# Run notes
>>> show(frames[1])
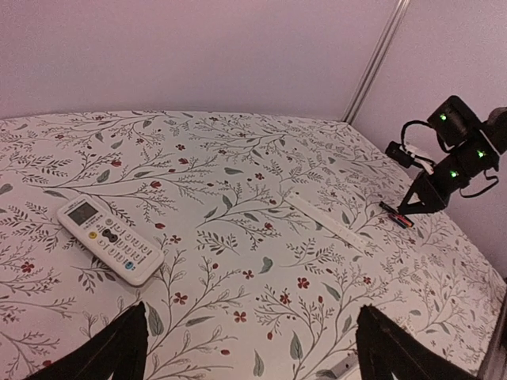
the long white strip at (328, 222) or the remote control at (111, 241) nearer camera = the remote control
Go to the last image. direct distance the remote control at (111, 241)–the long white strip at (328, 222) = 0.312 metres
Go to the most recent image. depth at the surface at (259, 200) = 0.402 metres
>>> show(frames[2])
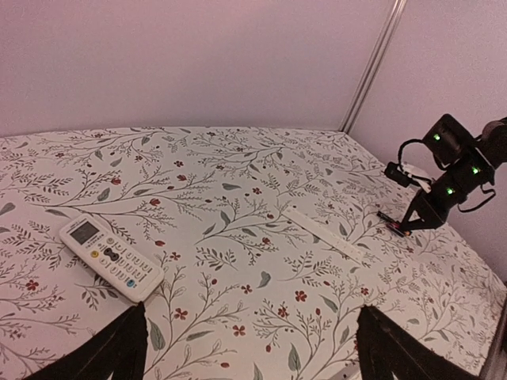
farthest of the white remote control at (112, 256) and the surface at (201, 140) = the surface at (201, 140)
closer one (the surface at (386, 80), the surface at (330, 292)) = the surface at (330, 292)
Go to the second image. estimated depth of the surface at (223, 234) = 0.357 metres
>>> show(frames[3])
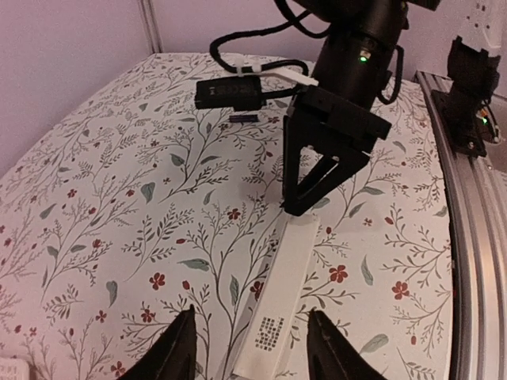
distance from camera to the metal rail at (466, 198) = 0.272 metres
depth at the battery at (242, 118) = 0.396 metres
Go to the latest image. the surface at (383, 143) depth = 0.349 metres
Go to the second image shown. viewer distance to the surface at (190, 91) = 0.541 metres
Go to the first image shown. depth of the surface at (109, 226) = 0.256 metres
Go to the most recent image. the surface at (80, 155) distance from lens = 0.379 metres
